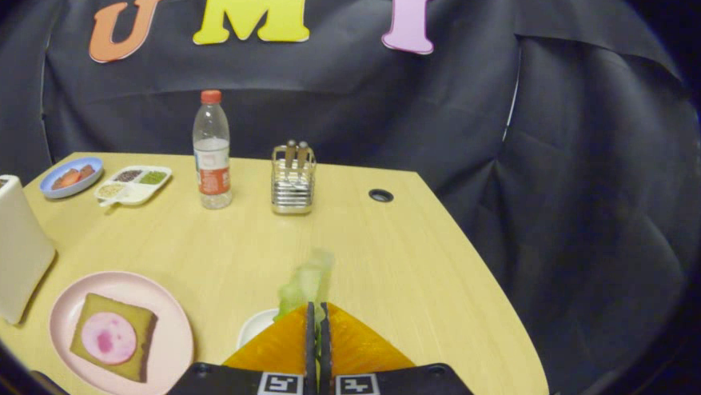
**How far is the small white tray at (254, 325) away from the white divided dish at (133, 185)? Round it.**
18 inches.

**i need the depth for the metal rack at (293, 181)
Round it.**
17 inches.

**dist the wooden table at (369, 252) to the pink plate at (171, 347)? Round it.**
13 inches.

